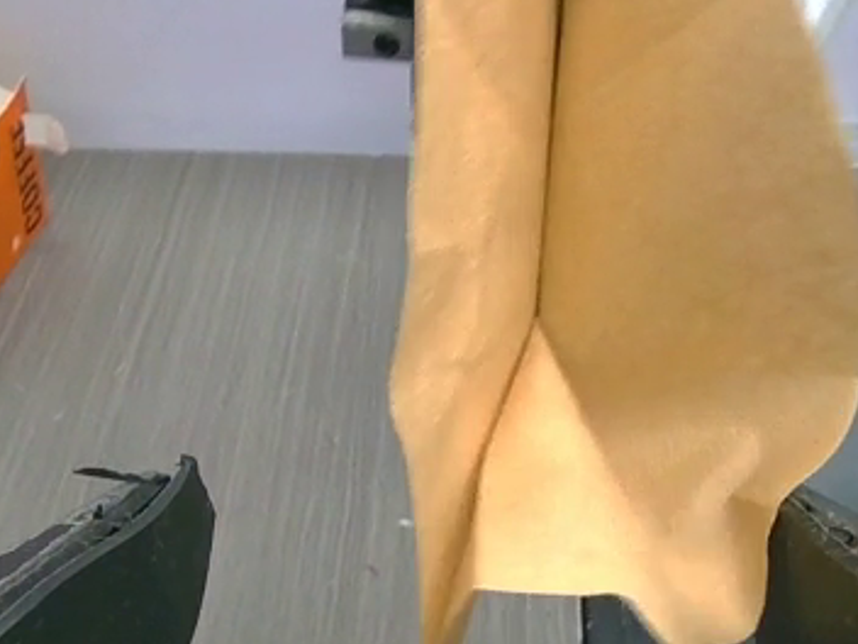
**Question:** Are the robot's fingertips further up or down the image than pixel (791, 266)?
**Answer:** In the image, the robot's fingertips appear further down.

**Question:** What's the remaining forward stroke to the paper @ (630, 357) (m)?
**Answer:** In the pointing direction, the distance still to close between the jaws and the paper @ (630, 357) is 0.006 metres.

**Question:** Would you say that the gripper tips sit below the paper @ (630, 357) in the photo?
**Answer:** Yes.

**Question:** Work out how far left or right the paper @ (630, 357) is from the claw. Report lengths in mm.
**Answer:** Laterally, the paper @ (630, 357) lies away from the gripper tips by 22 millimetres right.

